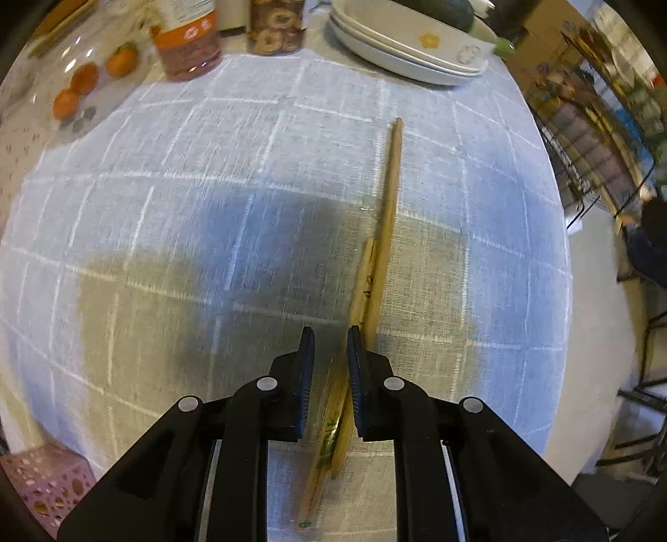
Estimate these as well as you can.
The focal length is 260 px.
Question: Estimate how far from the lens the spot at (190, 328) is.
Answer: Approx. 11.8 centimeters

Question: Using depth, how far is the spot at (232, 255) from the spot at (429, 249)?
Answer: Approx. 11.3 centimeters

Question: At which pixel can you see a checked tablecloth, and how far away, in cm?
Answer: (167, 209), 12.7 centimeters

